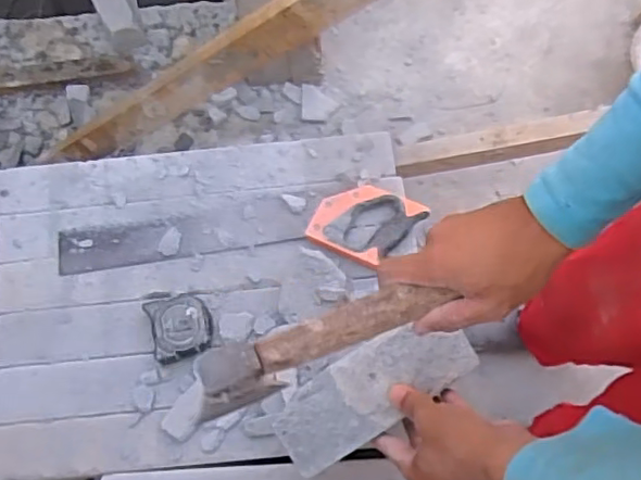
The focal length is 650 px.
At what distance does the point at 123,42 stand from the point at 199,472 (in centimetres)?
100.5

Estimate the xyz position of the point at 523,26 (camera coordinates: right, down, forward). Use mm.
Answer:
(454, -479, 1448)

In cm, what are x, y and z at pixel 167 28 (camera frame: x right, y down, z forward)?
(-34.3, -47.4, 144.9)

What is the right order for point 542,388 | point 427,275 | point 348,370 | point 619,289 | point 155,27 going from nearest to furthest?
point 427,275 → point 348,370 → point 619,289 → point 542,388 → point 155,27

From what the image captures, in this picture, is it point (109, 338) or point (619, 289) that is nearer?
point (619, 289)

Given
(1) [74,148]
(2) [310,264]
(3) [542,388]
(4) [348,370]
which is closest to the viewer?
(4) [348,370]

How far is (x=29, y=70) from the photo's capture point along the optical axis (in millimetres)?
1396

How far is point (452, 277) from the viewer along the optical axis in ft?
1.536

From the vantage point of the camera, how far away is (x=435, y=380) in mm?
590

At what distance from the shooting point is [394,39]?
4.715ft

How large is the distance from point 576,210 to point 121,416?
24.97 inches

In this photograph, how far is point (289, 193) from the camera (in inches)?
36.64

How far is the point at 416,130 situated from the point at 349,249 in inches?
22.41

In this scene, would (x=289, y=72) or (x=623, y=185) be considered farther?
(x=289, y=72)

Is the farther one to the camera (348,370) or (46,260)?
(46,260)

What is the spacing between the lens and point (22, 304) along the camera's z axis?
34.44 inches

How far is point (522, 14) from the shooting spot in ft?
4.804

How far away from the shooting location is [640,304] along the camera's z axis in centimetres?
57.6

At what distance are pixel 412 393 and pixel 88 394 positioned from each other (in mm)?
473

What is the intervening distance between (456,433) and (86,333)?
0.565m

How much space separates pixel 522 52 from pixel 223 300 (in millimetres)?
948

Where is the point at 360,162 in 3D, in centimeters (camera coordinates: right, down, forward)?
(5.8, -11.3, 93.6)

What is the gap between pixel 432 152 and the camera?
1.132 m
